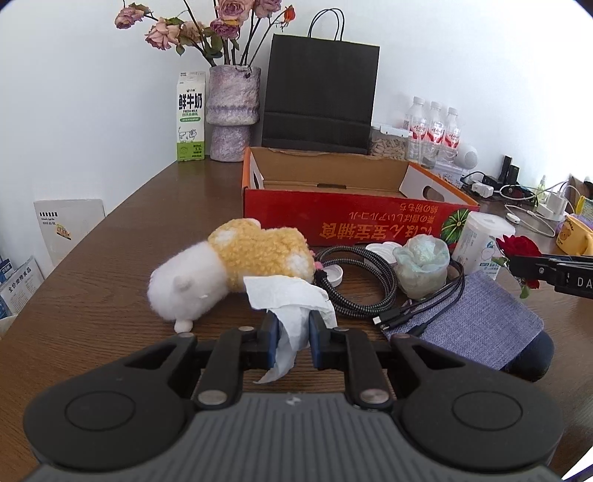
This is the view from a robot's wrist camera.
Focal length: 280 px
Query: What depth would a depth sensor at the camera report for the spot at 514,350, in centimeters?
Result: 16.2
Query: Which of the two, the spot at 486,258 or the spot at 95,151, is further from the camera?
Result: spot at 95,151
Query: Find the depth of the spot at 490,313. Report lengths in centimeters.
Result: 19.5
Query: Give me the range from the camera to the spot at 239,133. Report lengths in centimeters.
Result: 61.5
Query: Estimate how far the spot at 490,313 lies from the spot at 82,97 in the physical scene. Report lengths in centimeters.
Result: 109.7
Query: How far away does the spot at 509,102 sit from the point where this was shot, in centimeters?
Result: 62.6
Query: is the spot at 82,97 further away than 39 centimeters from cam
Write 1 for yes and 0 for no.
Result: 1
